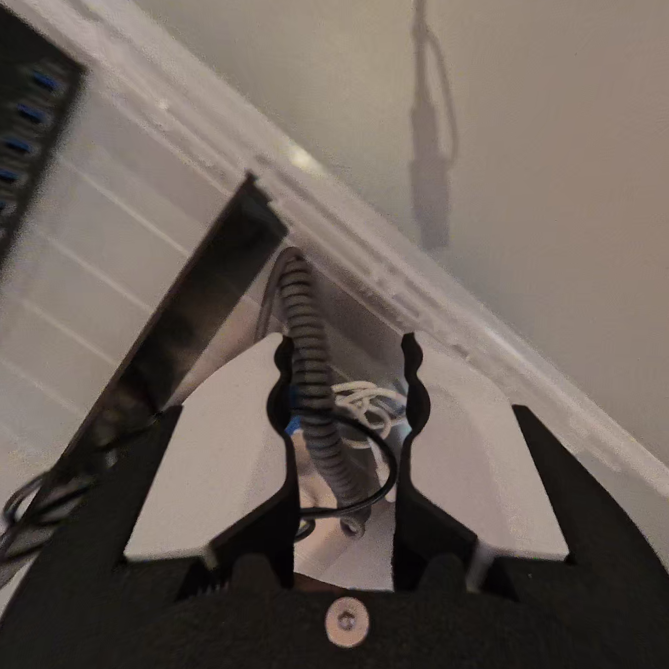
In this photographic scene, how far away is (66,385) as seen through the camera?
20.1cm

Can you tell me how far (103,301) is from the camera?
0.634 feet

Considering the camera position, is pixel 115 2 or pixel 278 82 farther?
pixel 278 82

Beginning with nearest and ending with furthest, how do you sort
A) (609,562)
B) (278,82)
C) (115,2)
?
(609,562)
(115,2)
(278,82)

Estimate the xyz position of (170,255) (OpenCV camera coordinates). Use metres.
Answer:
(-0.078, -0.036, 0.188)

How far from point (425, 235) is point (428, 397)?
0.350 feet

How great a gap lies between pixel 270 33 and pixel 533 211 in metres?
0.138

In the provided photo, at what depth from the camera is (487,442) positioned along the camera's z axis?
78 mm

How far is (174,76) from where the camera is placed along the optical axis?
82mm

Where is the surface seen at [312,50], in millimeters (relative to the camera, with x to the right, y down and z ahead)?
(-8, -119, 170)

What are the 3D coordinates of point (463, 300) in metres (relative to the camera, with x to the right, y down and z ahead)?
(0.029, -0.007, 0.083)

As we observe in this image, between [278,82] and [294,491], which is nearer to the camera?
[294,491]

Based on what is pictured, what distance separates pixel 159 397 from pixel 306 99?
0.489 feet

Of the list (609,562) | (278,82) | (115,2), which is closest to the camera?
(609,562)

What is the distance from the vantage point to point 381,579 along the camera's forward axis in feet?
0.681

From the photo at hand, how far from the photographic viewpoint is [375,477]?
19.7 cm

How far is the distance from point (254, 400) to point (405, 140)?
0.457 feet

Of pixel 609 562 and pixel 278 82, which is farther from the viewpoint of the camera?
pixel 278 82

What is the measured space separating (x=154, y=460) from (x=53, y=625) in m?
0.030

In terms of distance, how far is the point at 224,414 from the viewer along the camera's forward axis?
89 mm

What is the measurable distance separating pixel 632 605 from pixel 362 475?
154 mm

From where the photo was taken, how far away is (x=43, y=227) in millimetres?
189

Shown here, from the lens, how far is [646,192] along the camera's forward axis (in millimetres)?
166
